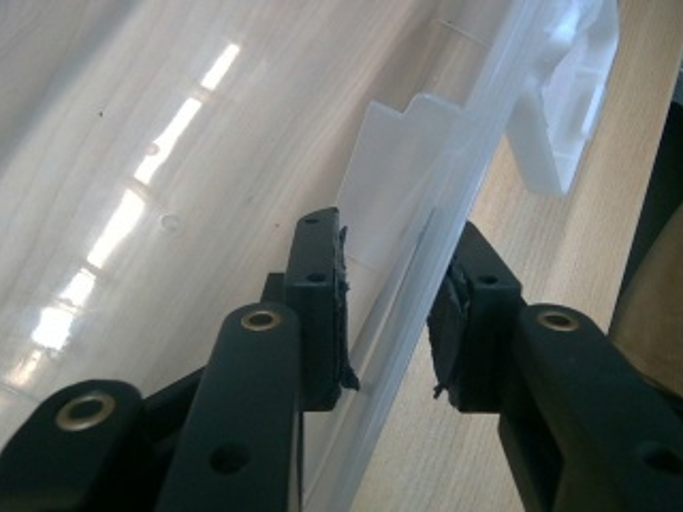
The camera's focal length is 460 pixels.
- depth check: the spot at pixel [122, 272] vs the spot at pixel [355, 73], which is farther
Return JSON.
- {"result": "spot at pixel [355, 73]"}
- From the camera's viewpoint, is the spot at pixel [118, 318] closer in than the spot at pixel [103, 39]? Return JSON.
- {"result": true}
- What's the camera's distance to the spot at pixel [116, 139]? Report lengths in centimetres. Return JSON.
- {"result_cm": 18}
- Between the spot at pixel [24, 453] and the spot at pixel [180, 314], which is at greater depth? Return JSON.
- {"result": "spot at pixel [180, 314]"}
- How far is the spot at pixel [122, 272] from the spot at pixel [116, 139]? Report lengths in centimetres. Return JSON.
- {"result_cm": 5}
